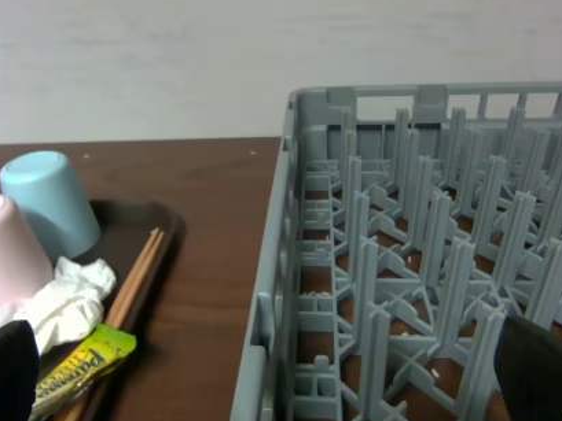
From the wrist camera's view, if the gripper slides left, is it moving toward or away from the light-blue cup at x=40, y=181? toward
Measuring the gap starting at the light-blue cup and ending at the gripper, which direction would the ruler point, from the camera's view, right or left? right
